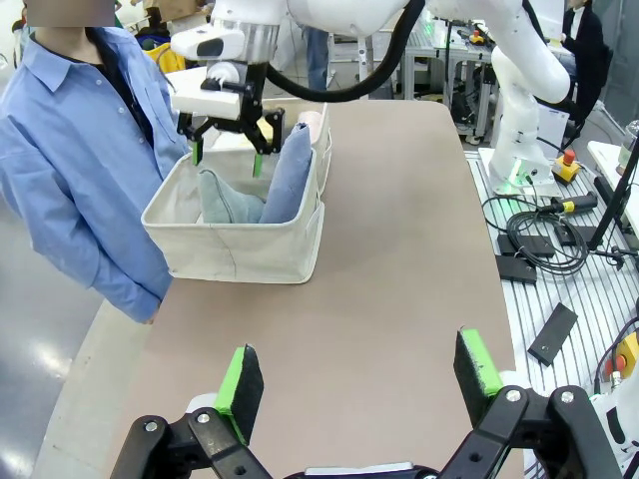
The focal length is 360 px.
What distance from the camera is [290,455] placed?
16.54 inches

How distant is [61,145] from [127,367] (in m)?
1.260

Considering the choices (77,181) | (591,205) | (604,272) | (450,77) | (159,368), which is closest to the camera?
(159,368)

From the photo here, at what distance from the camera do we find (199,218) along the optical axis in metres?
0.748

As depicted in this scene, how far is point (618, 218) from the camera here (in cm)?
81.5

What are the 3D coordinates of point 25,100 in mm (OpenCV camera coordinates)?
(-509, -249, 442)

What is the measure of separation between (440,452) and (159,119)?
829 mm

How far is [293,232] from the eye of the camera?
53.2 cm

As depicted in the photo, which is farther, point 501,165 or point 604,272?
point 501,165

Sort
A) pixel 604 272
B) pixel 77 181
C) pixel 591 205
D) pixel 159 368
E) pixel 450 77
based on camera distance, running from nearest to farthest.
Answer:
1. pixel 159 368
2. pixel 77 181
3. pixel 604 272
4. pixel 591 205
5. pixel 450 77

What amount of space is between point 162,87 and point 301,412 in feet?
2.454

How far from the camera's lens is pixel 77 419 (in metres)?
1.253

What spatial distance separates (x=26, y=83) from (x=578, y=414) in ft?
2.491

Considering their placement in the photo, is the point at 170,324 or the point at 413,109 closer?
the point at 170,324

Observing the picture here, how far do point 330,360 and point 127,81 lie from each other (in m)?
0.668

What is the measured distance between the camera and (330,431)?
44.0 cm

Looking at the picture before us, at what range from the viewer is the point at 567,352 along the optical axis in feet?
1.952

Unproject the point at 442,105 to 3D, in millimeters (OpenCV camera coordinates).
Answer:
(396, -440, 1046)

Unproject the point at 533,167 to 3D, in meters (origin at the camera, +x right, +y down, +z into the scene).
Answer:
(0.630, -0.224, 0.911)

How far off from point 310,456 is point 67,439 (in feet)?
4.889

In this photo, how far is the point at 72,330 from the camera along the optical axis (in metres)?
1.616

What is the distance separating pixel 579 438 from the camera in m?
0.060

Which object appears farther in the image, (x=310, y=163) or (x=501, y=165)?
(x=501, y=165)
